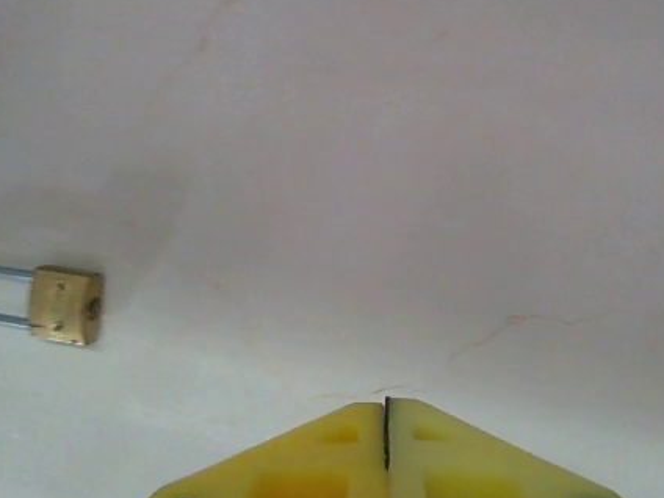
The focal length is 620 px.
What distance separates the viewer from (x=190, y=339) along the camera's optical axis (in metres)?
0.264

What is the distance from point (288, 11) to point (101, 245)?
0.409 ft

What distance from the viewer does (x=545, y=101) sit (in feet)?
0.724

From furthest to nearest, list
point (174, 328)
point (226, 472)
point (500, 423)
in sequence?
1. point (174, 328)
2. point (500, 423)
3. point (226, 472)

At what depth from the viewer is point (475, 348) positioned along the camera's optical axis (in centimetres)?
23.9

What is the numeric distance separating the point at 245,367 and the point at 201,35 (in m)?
0.136

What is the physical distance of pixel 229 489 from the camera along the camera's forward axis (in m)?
0.069

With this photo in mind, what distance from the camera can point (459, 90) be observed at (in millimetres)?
227

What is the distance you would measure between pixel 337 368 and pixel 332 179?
0.076 metres

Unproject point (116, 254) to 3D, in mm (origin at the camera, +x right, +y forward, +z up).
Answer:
(-90, 266, -2)

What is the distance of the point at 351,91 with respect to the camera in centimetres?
23.6

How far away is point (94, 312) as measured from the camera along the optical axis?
0.873 feet

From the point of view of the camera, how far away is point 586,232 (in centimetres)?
22.4

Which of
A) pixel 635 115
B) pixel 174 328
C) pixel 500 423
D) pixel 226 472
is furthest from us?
pixel 174 328

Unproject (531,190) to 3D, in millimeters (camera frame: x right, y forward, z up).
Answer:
(75, 226, 22)

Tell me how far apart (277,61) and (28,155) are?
0.381 ft

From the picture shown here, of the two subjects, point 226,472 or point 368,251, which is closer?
point 226,472

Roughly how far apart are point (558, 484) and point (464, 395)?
18.0 centimetres

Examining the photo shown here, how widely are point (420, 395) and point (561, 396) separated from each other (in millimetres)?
54

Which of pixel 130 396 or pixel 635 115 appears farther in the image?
pixel 130 396

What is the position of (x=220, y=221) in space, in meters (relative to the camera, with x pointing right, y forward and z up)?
(-0.045, 0.254, 0.011)

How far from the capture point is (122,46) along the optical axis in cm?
25.3

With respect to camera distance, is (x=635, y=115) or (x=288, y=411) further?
(x=288, y=411)
